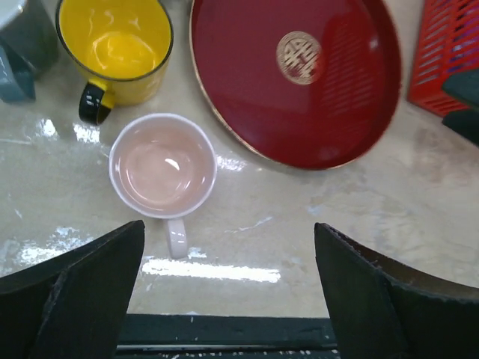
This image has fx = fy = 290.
how far is the hand from the yellow mug at (114, 46) at the finger tips
Use cm. Roughly is fine. 24
Along the gripper's pointing direction, would the pale pink mug at (162, 167) lie beyond a 6.2 centimeters advance? Yes
In the left-right direction, how far is the pale pink mug at (162, 167) from the fingers, in cm? Roughly is fine. Positive means right. -8
